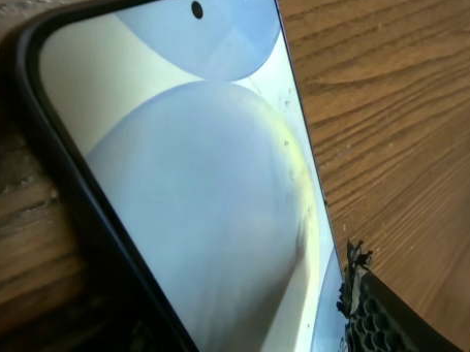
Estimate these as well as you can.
Q: How much reach is still needed along the approach axis to get level with the phone at pixel <145, 73> (m)?
A: about 0.007 meters
Q: To get the tool pointing straight at the phone at pixel <145, 73>, which way do I go and by how much (m)?
A: 0.024 meters to the left / 0.058 meters up
